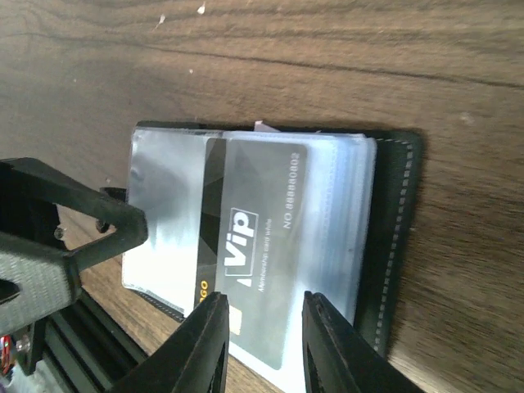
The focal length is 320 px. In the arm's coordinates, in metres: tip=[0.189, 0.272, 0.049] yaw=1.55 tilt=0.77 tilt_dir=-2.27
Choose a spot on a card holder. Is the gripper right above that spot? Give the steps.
Card holder: at (399, 146)
Going straight down, the gripper lands at: (306, 293)
Gap right in the image ≈ 0.030 m
Gap up in the image ≈ 0.051 m
Image right, in the arm's axes = (cos(yaw), sin(yaw)) = (cos(1.55), sin(1.55)) = (0.021, 1.000)
Image up, in the arm's axes = (-sin(yaw), cos(yaw)) = (-1.000, 0.021)
Move = gap right * image right + gap up * image up = 0.030 * (0.021, 1.000) + 0.051 * (-1.000, 0.021) = (-0.050, 0.031) m
Goal = tip + move = (0.189, 0.272) + (-0.050, 0.031) = (0.139, 0.303) m
Distance to move = sqrt((-0.050)^2 + 0.031^2) = 0.059 m
Lined up (within 0.02 m)? 0.059 >= 0.02, so no
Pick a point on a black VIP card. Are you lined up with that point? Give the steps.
Black VIP card: at (264, 172)
Going straight down, the gripper lands at: (306, 293)
Gap right in the image ≈ -0.017 m
Gap up in the image ≈ 0.044 m
Image right, in the arm's axes = (cos(yaw), sin(yaw)) = (cos(1.55), sin(1.55)) = (0.021, 1.000)
Image up, in the arm's axes = (-sin(yaw), cos(yaw)) = (-1.000, 0.021)
Move = gap right * image right + gap up * image up = -0.017 * (0.021, 1.000) + 0.044 * (-1.000, 0.021) = (-0.044, -0.016) m
Goal = tip + move = (0.189, 0.272) + (-0.044, -0.016) = (0.145, 0.256) m
Distance to move = sqrt((-0.044)^2 + (-0.016)^2) = 0.047 m
Lined up (within 0.02 m)? 0.047 >= 0.02, so no
